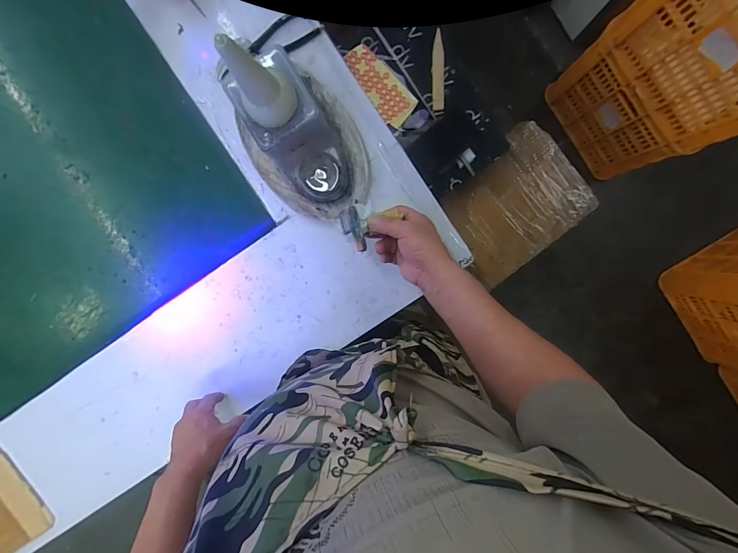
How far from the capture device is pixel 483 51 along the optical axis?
1.400 metres

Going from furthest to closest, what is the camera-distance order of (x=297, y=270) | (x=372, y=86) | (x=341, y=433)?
(x=372, y=86) → (x=297, y=270) → (x=341, y=433)

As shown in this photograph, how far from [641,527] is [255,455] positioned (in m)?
0.249

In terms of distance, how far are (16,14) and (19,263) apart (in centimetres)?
48.7

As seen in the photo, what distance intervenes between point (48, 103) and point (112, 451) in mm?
697

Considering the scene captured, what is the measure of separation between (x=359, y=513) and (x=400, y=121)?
66.2cm

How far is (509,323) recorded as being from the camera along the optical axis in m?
0.409

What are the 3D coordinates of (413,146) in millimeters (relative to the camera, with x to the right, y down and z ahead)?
(89, -263, 692)

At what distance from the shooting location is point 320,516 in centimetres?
20.1

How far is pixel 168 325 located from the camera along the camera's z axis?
63.0 cm

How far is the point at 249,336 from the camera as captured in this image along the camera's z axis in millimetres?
627

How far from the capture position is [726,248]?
1.332 m

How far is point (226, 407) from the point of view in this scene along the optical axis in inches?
25.09

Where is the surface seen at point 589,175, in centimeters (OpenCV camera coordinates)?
(86.9, -39.7, 135.4)

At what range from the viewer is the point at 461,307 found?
1.401 ft

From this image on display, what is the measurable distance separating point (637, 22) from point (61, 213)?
1411mm

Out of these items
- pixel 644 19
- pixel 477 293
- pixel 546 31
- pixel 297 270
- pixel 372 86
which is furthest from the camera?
pixel 546 31

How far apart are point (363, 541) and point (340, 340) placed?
44.7cm

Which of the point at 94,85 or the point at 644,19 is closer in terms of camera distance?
the point at 94,85

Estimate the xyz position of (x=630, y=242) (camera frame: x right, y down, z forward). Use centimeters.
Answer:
(99.8, -13.1, 131.4)

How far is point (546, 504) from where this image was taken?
178 mm

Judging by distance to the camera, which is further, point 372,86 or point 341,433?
point 372,86

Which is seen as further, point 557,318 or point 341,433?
point 557,318
